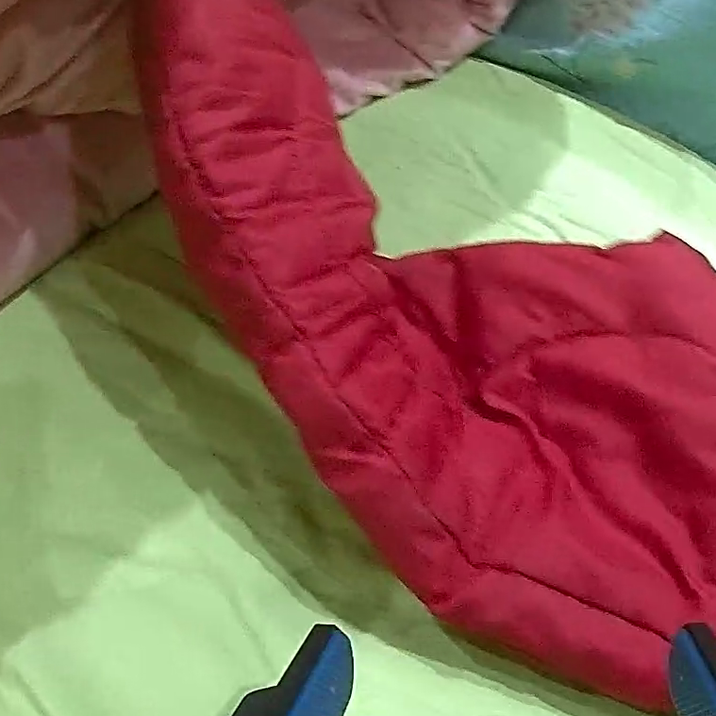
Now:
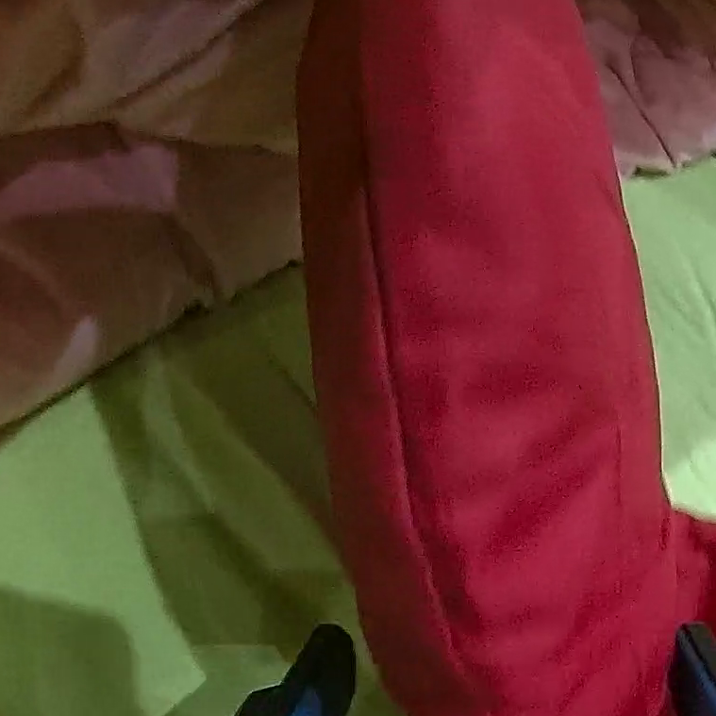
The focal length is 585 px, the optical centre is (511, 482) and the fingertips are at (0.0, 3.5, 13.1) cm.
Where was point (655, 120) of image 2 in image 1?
[407, 42]
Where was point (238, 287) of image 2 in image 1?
[120, 211]
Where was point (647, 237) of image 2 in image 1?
[412, 125]
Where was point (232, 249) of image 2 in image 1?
[112, 184]
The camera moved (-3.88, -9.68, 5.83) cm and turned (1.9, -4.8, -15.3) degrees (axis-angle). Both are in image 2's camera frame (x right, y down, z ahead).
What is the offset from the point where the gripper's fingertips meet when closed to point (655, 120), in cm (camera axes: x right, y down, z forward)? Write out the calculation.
In image 1: (407, 42)
Lens distortion: too large to triangulate
Depth ≈ 24.0 cm
Right of the camera ≈ 7.0 cm
Down from the camera ≈ -17.7 cm
From the fingertips = (right, down, depth) - fingertips = (7.0, -17.7, 24.0) - (0.0, 3.5, 13.1) = (7.0, -21.2, 10.9) cm
Would the fingertips close on that exact spot? no
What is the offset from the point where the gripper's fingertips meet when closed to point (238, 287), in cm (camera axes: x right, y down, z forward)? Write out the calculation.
In image 1: (120, 211)
Lens distortion: too large to triangulate
Depth ≈ 15.6 cm
Right of the camera ≈ -8.3 cm
Down from the camera ≈ -5.9 cm
From the fingertips = (right, down, depth) - fingertips = (-8.3, -5.9, 15.6) - (0.0, 3.5, 13.1) = (-8.3, -9.4, 2.5) cm
Would the fingertips close on that exact spot? no
